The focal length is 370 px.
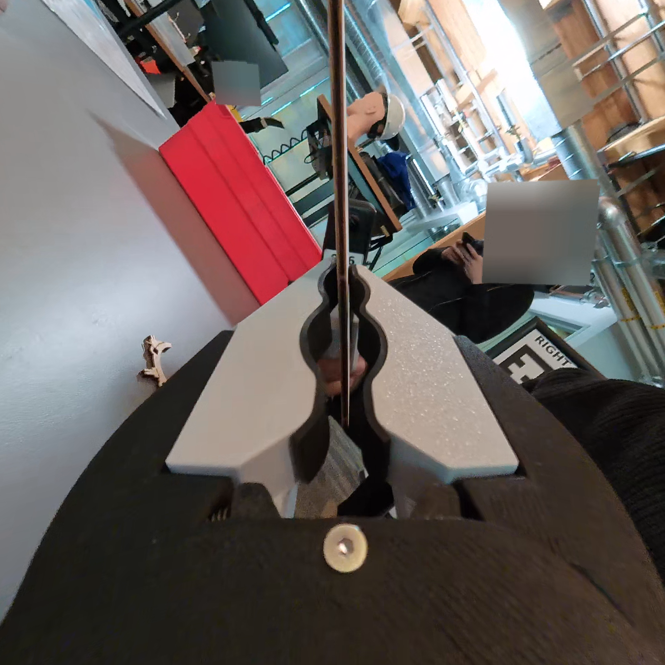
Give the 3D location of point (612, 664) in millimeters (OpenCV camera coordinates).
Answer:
(31, 37, 43)

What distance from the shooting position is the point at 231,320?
350 mm

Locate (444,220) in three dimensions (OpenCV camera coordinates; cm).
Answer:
(151.9, -151.9, 474.9)

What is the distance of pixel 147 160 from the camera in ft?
1.280

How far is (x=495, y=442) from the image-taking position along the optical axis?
0.227 feet

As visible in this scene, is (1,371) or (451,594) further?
(1,371)

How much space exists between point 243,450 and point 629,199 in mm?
3793

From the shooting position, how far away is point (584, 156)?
2366 millimetres

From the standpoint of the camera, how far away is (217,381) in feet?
0.275

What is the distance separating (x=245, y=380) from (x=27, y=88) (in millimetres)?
303

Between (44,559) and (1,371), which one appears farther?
(1,371)

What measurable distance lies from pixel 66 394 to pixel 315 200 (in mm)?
1830

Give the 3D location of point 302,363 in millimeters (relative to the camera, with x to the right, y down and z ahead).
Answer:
(-7, 7, 87)

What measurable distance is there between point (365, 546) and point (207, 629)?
0.021 m

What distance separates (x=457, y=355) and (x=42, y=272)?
0.592ft

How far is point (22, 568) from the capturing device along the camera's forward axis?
105 millimetres

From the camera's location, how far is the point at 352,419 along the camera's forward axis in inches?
16.54

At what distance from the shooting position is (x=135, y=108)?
476 millimetres

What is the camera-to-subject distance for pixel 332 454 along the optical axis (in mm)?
1055

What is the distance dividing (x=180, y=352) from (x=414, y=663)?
0.220 m
